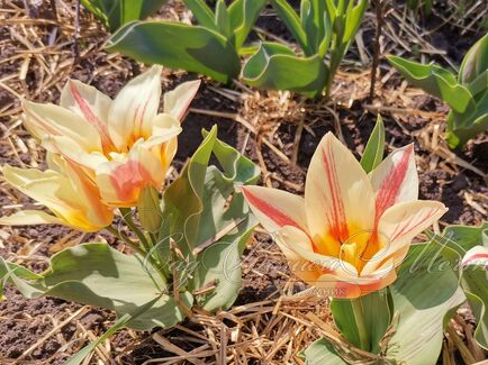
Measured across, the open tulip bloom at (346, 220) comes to 0.110 meters.
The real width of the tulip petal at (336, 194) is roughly 0.035 meters.
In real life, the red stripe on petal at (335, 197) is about 0.054 meters long.
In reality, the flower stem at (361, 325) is 0.005 meters wide.
